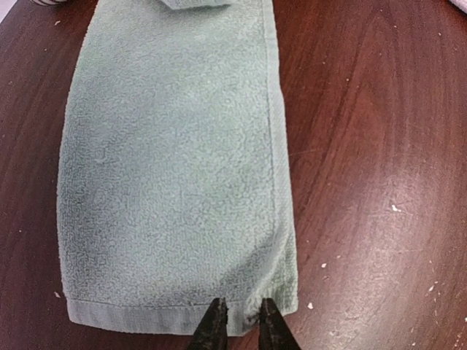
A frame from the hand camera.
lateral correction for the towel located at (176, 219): Left.
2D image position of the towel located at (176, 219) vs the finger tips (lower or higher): Higher.
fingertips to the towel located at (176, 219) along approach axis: 0.03 metres.
